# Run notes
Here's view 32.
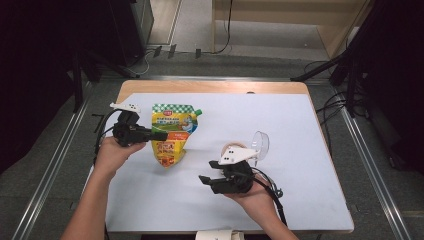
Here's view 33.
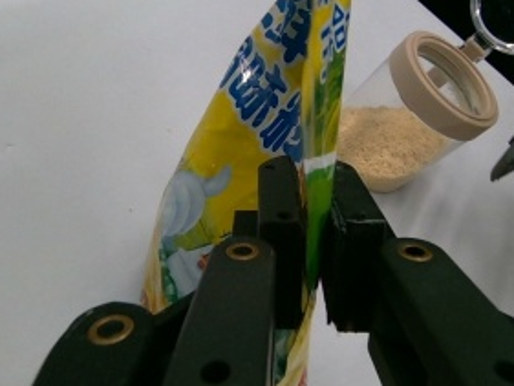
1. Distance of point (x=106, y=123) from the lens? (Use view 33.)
approx. 0.232 metres
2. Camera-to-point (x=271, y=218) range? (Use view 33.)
approx. 0.080 metres
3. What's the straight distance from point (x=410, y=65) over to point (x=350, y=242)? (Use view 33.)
approx. 0.197 metres
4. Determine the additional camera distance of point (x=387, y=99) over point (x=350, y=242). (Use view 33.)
approx. 0.179 metres
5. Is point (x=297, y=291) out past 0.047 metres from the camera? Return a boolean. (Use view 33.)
true
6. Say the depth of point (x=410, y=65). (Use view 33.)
approx. 0.237 metres
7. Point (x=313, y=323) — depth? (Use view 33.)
approx. 0.232 metres
